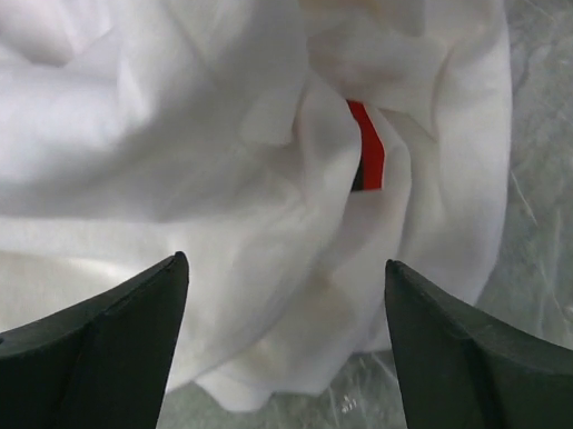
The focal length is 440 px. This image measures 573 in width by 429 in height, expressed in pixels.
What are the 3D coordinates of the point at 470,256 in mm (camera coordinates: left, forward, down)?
(-93, 216, 21)

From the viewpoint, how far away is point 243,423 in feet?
0.730

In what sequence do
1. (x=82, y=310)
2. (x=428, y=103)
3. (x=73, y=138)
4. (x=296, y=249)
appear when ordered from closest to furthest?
(x=82, y=310), (x=73, y=138), (x=296, y=249), (x=428, y=103)

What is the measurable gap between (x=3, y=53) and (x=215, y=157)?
10.2 cm

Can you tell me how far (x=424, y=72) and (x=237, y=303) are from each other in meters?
0.131

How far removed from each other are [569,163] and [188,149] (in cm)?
20.2

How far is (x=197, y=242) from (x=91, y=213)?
0.046 metres

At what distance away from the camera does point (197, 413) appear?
0.225m

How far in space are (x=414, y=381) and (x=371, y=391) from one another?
0.122 metres

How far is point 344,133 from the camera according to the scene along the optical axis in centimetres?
14.6

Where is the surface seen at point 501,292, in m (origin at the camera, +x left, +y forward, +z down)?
(-0.111, 0.220, 0.041)

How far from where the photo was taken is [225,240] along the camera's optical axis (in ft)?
0.621

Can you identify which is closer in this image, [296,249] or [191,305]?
[296,249]

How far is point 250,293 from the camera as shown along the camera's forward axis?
0.175 metres

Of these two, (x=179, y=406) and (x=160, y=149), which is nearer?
(x=160, y=149)

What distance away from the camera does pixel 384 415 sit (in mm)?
217

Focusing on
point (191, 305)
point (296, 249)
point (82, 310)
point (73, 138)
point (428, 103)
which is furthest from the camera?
point (428, 103)

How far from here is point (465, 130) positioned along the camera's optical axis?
0.201 metres

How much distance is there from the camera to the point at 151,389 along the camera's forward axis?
117 millimetres

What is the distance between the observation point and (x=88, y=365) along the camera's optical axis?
3.27 inches

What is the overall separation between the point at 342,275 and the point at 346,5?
0.350ft

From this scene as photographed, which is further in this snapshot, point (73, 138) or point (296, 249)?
point (296, 249)

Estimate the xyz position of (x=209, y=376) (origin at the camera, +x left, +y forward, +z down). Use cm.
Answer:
(3.6, 20.4, 7.6)
